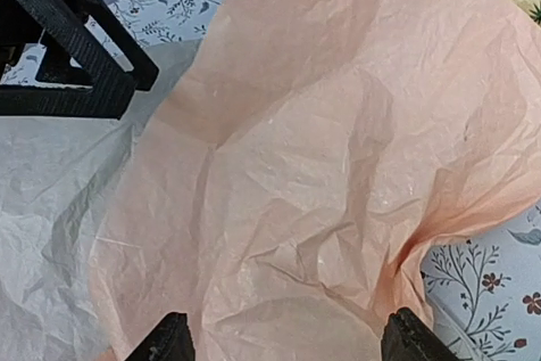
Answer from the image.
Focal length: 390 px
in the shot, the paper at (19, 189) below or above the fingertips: Above.
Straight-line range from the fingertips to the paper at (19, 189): 22.9 centimetres.
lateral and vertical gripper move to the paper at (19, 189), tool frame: Left: 18.5 centimetres; down: 4.7 centimetres.
